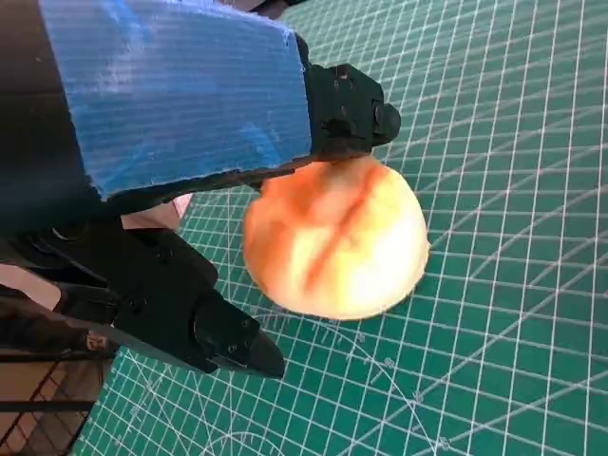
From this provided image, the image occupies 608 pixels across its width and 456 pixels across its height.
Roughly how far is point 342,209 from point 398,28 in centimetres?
16.3

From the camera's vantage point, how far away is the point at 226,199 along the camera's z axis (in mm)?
251

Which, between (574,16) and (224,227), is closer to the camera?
(574,16)

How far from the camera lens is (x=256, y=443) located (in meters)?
0.158

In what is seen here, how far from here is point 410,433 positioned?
0.425ft

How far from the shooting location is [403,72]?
0.219m

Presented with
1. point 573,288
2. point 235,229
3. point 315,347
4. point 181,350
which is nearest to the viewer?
point 181,350

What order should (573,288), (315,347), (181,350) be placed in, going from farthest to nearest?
(315,347), (573,288), (181,350)

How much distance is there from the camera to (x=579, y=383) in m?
0.112

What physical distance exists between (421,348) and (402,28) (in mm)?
200

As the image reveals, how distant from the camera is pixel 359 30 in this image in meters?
0.261

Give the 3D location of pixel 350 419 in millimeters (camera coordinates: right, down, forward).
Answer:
(18, 73, 143)

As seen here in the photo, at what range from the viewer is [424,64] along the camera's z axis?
0.697ft

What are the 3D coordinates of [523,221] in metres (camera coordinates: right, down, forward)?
(0.086, -0.003, 0.143)

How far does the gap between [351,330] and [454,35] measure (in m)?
0.174

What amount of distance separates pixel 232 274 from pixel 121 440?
0.351 ft

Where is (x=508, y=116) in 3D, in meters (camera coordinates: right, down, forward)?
(0.094, -0.052, 0.168)

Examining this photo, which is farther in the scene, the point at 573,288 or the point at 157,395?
the point at 157,395

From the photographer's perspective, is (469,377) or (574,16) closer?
(469,377)

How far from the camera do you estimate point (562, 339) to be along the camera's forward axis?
4.70 inches

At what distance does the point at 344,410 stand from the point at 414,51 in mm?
200

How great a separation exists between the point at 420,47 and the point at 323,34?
0.094 metres

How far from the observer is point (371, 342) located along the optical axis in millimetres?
153
